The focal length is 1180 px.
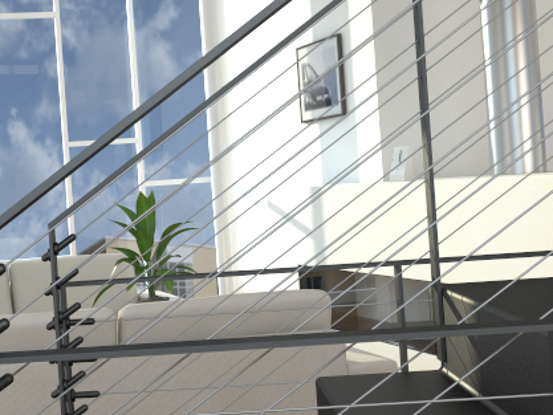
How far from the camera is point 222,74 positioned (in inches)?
272

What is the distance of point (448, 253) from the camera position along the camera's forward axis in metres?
4.51

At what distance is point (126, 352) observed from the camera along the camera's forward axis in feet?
4.37

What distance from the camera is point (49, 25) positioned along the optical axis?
300 inches

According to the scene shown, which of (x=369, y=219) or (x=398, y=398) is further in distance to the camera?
(x=369, y=219)

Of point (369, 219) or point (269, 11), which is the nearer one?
point (269, 11)

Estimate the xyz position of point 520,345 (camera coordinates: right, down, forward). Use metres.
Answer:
(0.35, 0.20, 1.77)

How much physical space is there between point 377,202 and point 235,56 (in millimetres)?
2806

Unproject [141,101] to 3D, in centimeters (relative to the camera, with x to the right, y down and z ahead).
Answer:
(-90, -71, 783)

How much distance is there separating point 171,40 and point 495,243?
4171 millimetres

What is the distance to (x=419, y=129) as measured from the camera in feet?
18.8

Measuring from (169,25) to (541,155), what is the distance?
3.62 metres

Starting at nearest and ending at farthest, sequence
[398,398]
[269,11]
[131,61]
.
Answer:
[269,11] < [398,398] < [131,61]

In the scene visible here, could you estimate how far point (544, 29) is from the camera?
18.9 ft

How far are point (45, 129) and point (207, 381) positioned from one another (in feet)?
15.2

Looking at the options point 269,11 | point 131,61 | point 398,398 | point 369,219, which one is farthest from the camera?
point 131,61

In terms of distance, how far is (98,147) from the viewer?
1387mm

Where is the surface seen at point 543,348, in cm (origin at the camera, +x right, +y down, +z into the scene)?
(36, 19, 166)

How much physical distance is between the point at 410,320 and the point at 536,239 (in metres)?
1.04

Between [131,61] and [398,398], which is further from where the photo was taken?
[131,61]

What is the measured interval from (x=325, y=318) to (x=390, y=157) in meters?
2.34

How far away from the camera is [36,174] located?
299 inches

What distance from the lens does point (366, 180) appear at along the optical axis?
5.88 metres
